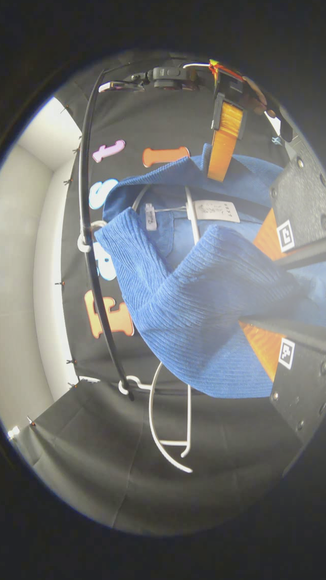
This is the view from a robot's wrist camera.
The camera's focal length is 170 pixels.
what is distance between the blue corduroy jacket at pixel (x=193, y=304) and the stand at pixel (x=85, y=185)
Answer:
9.7 inches
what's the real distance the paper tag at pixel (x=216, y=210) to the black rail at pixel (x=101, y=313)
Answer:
10.3 inches
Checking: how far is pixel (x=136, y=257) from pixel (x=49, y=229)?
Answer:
57.5 inches
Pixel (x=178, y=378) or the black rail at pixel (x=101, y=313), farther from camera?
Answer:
pixel (x=178, y=378)
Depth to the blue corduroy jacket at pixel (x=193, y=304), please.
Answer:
3.8 inches
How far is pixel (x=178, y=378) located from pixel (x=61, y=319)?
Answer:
40.1 inches
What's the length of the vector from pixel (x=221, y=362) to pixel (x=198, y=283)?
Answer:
2.8 inches
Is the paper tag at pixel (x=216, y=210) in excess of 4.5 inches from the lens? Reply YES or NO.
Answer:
YES
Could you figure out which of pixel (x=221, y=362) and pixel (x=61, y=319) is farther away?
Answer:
pixel (x=61, y=319)
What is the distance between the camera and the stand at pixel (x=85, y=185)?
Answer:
7.2 inches
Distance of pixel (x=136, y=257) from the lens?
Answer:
4.9 inches
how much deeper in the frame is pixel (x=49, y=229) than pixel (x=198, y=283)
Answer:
34.7 inches
